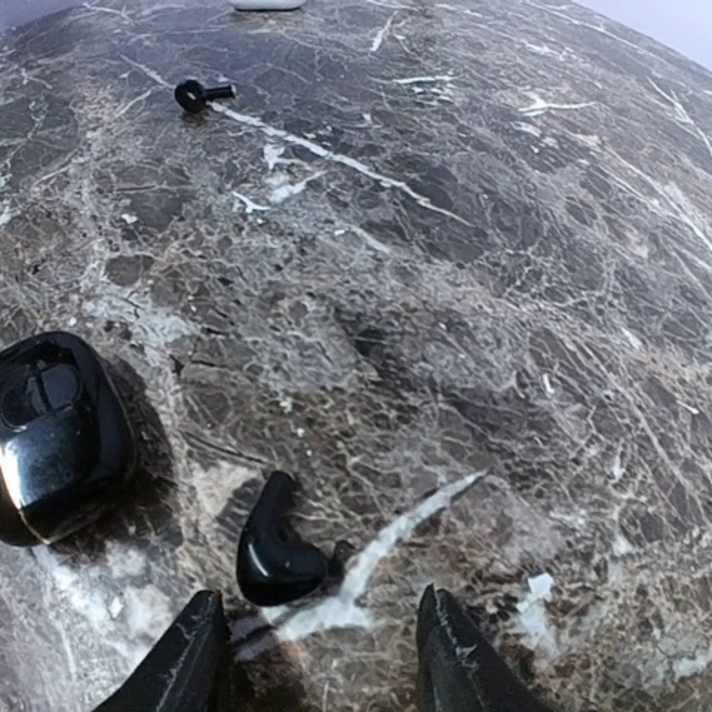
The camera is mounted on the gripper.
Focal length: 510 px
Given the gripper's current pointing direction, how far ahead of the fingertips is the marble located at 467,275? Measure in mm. 93 millimeters
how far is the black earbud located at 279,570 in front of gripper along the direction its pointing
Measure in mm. 6 millimeters
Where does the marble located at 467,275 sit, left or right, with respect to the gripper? right
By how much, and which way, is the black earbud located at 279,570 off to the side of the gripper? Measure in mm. left 8 millimeters
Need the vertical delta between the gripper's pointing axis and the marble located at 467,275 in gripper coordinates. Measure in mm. up 43 millimeters
